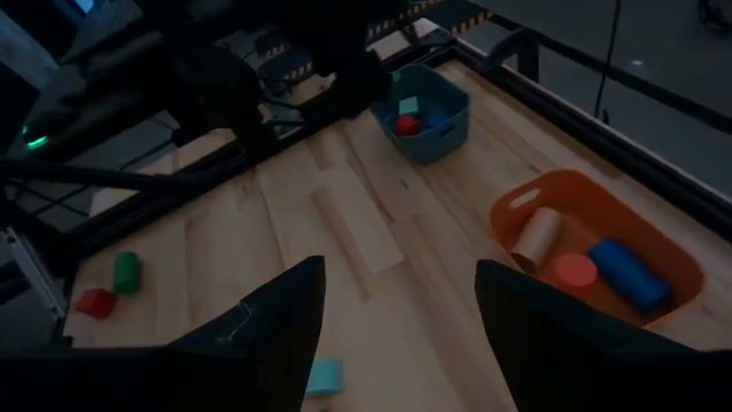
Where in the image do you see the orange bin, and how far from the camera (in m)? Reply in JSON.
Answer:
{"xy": [595, 245], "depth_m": 0.332}

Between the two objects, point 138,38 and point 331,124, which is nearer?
point 331,124

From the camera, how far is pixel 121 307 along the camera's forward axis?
517 mm

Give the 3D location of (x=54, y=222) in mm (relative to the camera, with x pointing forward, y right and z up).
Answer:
(596, -508, -22)

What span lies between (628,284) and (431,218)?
204 mm

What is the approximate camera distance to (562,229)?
37.3 centimetres

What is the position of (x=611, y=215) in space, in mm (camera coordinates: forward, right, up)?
(333, 217, -6)

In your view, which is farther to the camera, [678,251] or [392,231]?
[392,231]

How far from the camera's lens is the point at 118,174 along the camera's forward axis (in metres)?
0.559

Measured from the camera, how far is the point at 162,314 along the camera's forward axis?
0.485 metres

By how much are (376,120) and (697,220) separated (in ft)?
1.294

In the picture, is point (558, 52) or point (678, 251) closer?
point (678, 251)

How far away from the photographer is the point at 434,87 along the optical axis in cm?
54.4

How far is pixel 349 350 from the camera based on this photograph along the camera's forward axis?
0.374 metres

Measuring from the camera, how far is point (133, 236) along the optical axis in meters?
0.614

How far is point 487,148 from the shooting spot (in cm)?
48.6

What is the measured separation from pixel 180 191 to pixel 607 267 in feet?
1.963

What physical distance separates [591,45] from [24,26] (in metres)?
4.542
